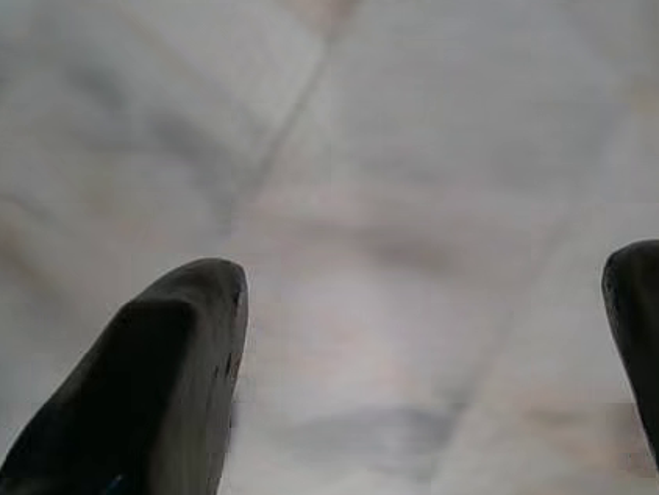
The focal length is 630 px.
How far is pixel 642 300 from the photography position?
87mm

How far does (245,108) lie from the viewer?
2.177 ft

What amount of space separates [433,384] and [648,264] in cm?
60.8

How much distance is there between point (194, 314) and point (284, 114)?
61.2cm

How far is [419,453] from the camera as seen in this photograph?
2.230 ft

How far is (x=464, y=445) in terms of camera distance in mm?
686

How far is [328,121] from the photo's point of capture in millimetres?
670

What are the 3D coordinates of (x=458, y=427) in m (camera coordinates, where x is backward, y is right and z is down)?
(-0.683, 0.141, 0.197)

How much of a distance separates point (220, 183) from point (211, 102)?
85mm

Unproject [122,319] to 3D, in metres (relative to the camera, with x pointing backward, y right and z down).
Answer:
(-0.073, -0.024, 0.008)

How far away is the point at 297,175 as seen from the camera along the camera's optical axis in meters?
0.666

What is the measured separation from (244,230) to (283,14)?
229mm

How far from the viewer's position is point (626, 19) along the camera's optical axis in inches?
31.82

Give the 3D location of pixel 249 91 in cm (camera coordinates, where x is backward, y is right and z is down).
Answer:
(-66.4, -8.4, -16.3)

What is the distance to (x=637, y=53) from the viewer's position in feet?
2.652

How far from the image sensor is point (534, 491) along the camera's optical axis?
708mm

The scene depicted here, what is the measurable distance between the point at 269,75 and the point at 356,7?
0.119 metres
